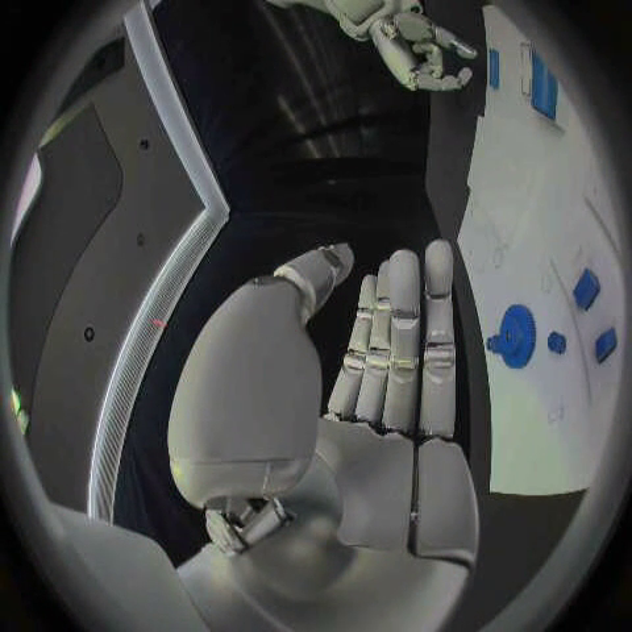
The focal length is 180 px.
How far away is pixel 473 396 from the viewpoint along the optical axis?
24.3cm

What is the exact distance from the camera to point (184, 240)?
1.094 metres

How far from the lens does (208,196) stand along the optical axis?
45.09 inches

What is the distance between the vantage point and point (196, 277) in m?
1.116

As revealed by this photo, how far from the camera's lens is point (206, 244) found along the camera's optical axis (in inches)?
47.39

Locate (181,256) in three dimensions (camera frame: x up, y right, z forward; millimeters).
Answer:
(364, -1015, 1073)

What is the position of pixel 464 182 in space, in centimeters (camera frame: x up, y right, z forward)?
(23.0, 31.0, 26.4)

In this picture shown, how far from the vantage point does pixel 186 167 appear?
93.2 cm

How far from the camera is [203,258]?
3.910 ft

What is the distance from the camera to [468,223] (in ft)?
0.882

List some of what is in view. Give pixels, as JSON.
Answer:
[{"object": "gear", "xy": [516, 328]}]
